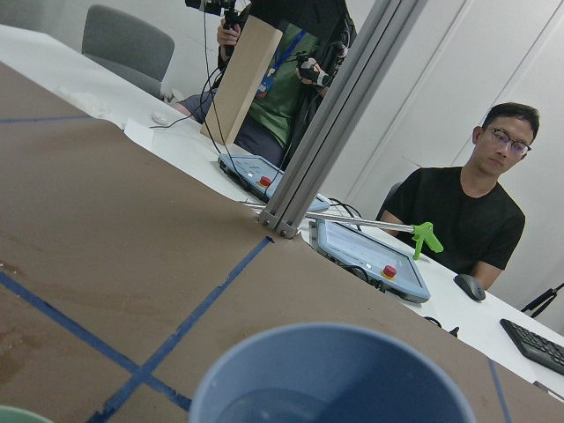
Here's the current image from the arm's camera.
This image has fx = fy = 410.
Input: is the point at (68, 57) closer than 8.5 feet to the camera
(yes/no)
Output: yes
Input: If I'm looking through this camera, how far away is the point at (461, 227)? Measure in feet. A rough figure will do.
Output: 5
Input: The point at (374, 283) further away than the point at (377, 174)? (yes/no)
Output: no
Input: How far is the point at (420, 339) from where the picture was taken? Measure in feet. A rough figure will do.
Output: 2
